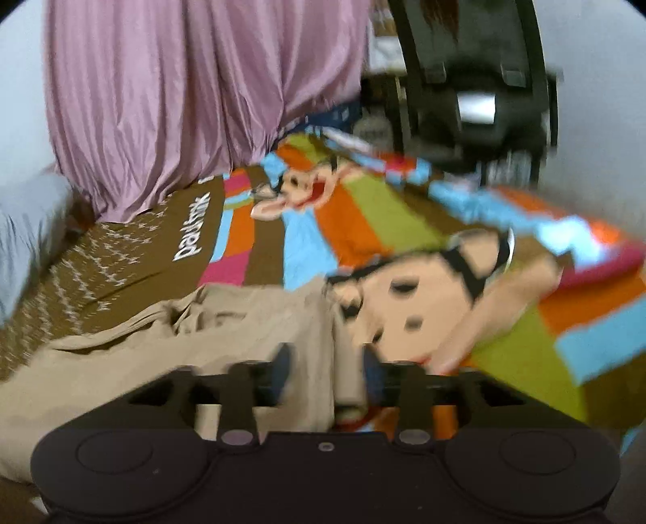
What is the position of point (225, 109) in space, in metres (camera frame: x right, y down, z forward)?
(-0.460, -0.771, 1.163)

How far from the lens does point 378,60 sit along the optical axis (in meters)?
1.285

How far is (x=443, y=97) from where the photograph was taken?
0.751 metres

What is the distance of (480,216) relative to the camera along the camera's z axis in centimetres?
40.8

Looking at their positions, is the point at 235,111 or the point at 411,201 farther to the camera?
the point at 235,111

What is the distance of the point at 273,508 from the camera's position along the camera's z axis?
37 mm

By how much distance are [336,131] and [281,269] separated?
2.996ft

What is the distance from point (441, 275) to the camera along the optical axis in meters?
0.309

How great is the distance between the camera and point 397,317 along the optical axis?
0.271 m

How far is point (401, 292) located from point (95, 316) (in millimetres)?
561

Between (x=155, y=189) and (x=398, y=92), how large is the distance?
3.527 feet

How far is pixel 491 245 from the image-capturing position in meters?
0.316

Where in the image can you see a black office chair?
(477, 81)

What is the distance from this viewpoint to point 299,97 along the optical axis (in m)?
1.271

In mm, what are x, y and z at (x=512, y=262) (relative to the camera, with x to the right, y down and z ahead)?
(198, -17, 279)

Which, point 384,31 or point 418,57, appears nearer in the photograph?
point 418,57

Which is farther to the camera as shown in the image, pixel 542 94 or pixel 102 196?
pixel 102 196

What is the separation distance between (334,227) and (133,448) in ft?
1.587
